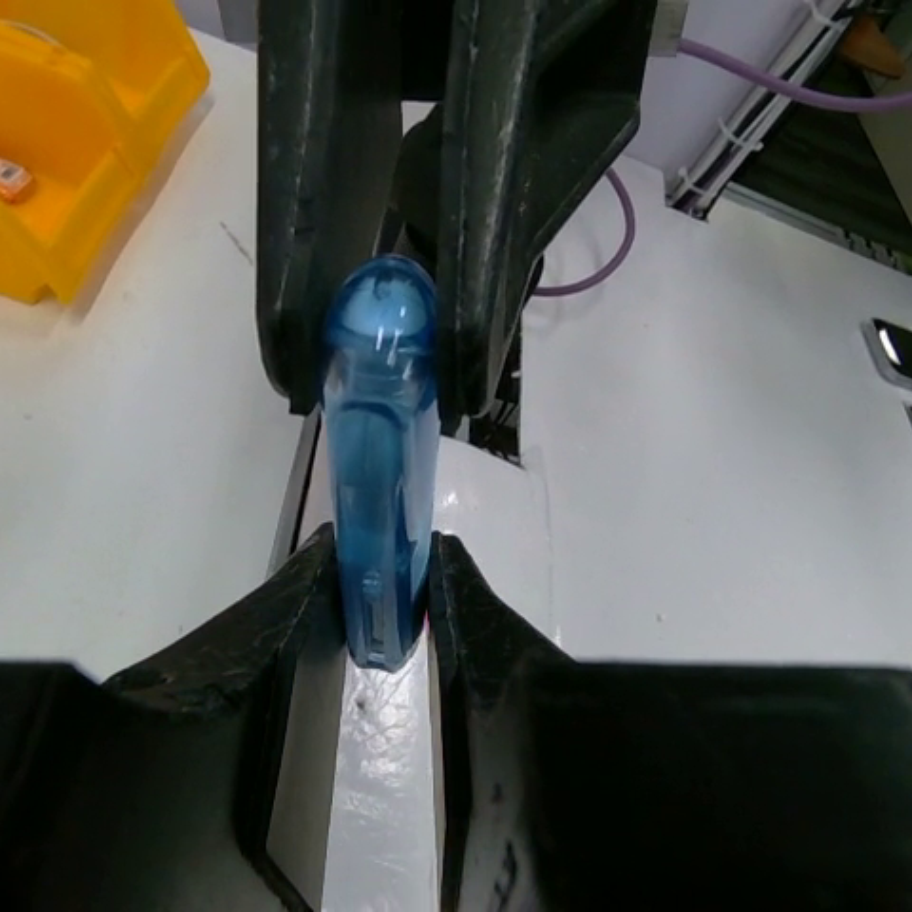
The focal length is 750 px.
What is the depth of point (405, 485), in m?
0.09
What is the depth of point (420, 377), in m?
0.08
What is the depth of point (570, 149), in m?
0.11
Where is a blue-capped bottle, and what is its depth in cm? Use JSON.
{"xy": [377, 399], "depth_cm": 7.9}
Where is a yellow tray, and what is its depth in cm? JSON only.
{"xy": [73, 90], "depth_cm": 41.3}
